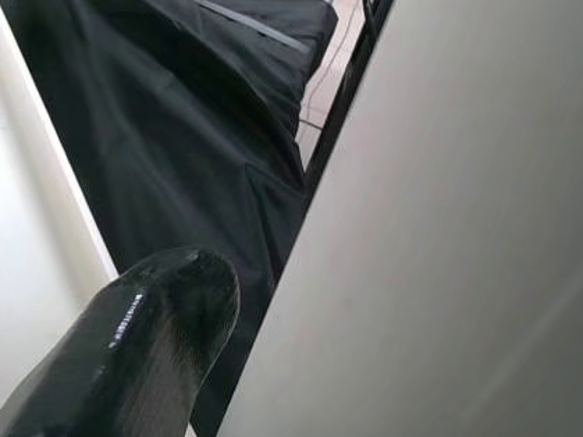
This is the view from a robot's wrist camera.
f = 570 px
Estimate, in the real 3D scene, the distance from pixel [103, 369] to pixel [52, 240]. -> around 16 cm
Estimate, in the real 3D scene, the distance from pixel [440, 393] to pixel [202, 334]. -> around 4 cm
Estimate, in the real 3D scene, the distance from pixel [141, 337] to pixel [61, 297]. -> around 14 cm
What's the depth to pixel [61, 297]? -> around 20 cm
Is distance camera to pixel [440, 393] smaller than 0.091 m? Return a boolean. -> true
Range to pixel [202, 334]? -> around 9 cm
